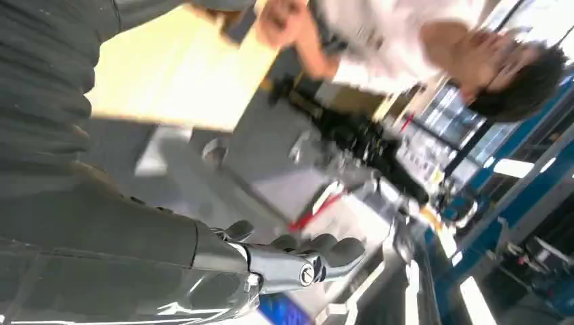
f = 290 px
i need the depth for point (344, 307)
I need it in feet. Leave out the unit. -> 23.9
Estimate the distance from the camera to point (362, 171). I need it in feet. Leave out the unit. -> 6.4
Seen from the camera, which is farther off, point (298, 312) or point (100, 124)? -> point (298, 312)
Checking: how far is point (344, 307) from point (329, 94)? I need it in feet. Leave out the unit. -> 19.9
